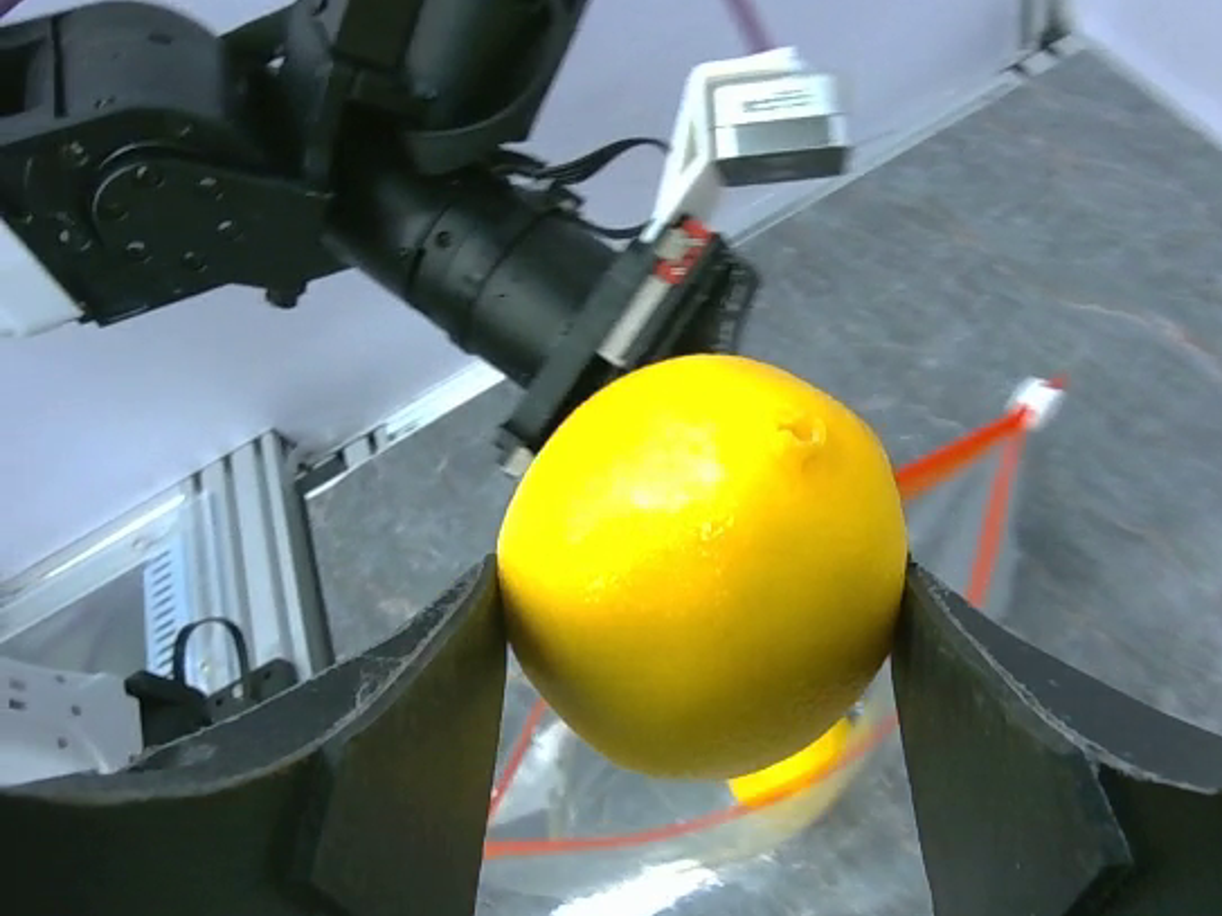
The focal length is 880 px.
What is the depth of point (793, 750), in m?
0.136
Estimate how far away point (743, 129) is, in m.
0.260
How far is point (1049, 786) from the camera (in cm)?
8.0
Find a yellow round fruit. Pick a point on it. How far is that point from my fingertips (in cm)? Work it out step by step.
Where the fingertips would meet: pixel (704, 589), depth ≈ 14.9 cm
Yellow round fruit: pixel (703, 566), depth ≈ 11.8 cm
Ahead = object depth - fingertip depth = 11.8 - 14.9 = -3.1 cm
Right of the fingertips ≈ 0.0 cm
Down from the fingertips ≈ -0.7 cm
Straight-line distance = √(ahead² + right² + down²) = √((-3.1)² + 0.0² + (-0.7)²) = 3.2 cm
